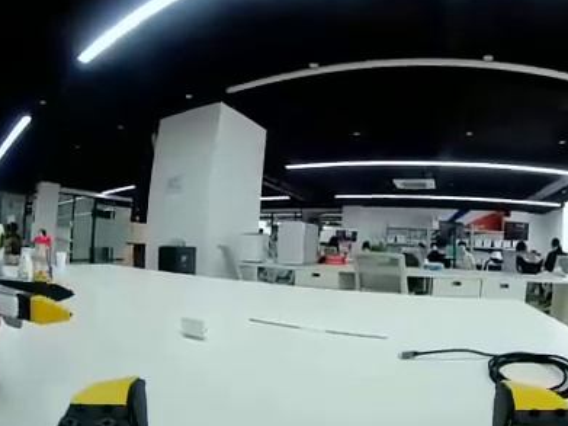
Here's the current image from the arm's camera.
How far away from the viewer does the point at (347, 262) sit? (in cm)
About 322.3 centimeters from the camera.
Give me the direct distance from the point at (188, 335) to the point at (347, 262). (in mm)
~2884 millimeters
